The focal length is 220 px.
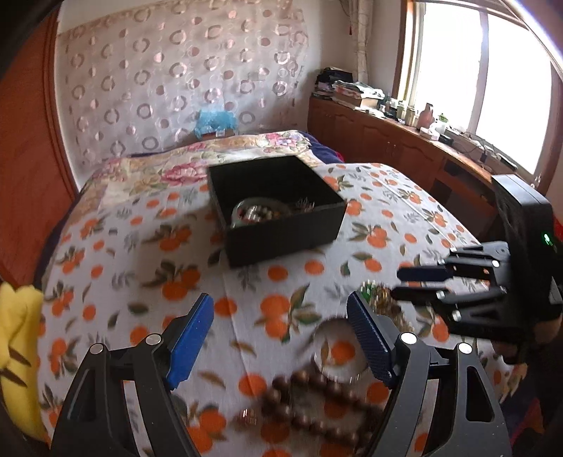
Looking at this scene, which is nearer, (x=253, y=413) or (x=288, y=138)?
(x=253, y=413)

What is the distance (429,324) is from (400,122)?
172.9 centimetres

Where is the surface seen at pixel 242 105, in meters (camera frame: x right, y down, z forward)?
(-0.354, -1.245, 1.721)

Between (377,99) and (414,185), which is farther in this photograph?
(377,99)

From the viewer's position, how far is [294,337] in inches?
6.58

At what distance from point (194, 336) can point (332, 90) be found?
2.189 m

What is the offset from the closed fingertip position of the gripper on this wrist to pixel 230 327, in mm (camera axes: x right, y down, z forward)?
(-42, 40, 39)

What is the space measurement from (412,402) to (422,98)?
7.212ft

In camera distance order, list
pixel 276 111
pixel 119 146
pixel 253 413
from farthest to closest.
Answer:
pixel 276 111
pixel 119 146
pixel 253 413

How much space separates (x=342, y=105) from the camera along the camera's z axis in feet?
5.120

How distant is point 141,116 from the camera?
1360 mm

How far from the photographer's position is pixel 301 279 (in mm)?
211

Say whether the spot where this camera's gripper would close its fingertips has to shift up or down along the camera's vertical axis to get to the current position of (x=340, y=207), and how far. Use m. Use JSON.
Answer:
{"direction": "up", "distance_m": 0.067}

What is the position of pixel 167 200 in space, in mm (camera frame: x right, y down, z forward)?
(-171, -57, 290)

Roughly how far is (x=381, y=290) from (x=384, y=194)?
21.8 centimetres

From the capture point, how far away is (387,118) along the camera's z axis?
52.24 inches

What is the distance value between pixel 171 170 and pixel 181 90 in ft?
3.433

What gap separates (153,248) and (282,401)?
210 millimetres

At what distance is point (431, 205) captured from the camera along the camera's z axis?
0.345m

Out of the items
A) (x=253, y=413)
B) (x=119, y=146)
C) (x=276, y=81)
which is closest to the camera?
(x=253, y=413)

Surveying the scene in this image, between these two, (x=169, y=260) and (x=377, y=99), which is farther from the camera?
(x=377, y=99)

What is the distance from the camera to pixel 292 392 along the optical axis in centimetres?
13.2

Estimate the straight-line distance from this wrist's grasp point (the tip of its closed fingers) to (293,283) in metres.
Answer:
0.078

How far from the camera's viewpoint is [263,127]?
1925 millimetres

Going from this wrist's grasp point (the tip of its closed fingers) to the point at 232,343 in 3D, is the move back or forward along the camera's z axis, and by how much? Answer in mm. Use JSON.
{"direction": "forward", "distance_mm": 29}

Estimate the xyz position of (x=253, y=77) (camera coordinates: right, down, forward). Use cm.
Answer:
(-25.2, -146.7, 155.2)

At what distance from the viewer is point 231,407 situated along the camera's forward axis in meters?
0.120
